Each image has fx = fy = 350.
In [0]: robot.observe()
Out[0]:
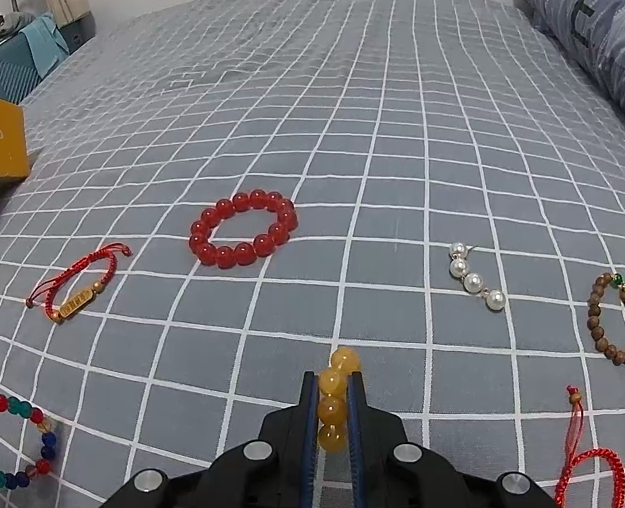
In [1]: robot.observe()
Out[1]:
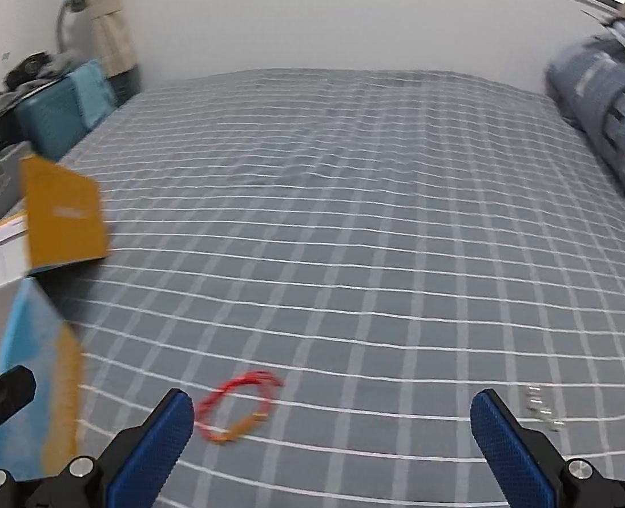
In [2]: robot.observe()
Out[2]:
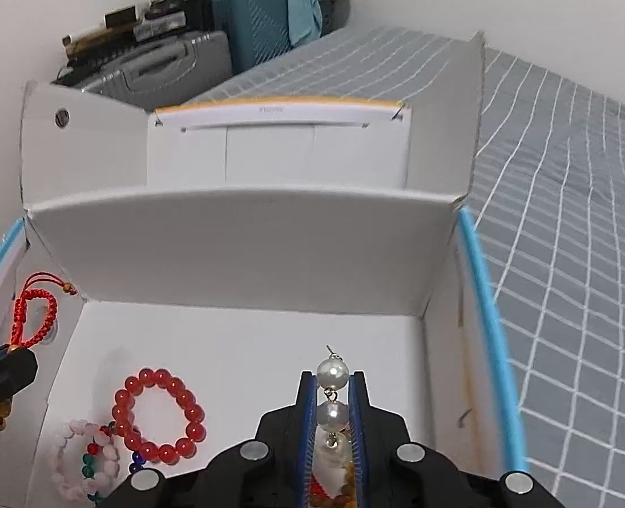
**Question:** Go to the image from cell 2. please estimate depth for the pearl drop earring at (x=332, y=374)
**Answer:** The pearl drop earring at (x=332, y=374) lies at roughly 11.6 centimetres from the camera.

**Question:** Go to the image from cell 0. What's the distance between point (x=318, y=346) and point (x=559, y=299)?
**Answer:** Point (x=318, y=346) and point (x=559, y=299) are 15.7 centimetres apart.

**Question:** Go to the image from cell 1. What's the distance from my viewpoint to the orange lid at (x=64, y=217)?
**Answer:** The distance between the lens and the orange lid at (x=64, y=217) is 34.4 centimetres.

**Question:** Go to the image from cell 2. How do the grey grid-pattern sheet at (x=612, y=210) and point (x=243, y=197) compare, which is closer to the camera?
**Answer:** For the grey grid-pattern sheet at (x=612, y=210) versus point (x=243, y=197), closer to the camera is point (x=243, y=197).

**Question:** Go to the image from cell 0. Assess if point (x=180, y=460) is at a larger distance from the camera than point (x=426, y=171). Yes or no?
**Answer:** No

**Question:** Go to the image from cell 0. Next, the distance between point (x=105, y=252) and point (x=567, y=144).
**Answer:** Point (x=567, y=144) lies at a distance from point (x=105, y=252) of about 48.3 centimetres.

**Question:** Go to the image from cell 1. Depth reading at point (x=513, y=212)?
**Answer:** The estimated depth of point (x=513, y=212) from the camera is 50.1 centimetres.

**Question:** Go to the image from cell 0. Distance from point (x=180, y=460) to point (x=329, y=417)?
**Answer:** The actual distance between point (x=329, y=417) and point (x=180, y=460) is close to 9.5 centimetres.

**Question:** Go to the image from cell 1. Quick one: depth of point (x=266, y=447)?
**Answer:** In camera coordinates, point (x=266, y=447) has a depth of 24.7 centimetres.

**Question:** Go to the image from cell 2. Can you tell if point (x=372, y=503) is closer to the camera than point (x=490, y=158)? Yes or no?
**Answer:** Yes

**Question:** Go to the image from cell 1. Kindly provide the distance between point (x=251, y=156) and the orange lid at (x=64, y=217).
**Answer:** Measured in 3D, the distance from point (x=251, y=156) to the orange lid at (x=64, y=217) is 41.3 centimetres.

